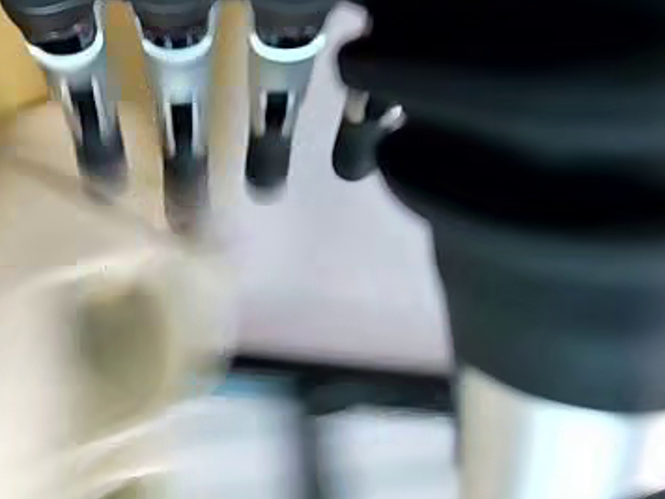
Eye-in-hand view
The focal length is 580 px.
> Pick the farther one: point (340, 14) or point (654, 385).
Point (340, 14).
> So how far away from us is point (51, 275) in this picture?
Around 0.18 m.
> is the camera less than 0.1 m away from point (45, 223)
No.
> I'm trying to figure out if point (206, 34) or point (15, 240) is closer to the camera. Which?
Point (206, 34).
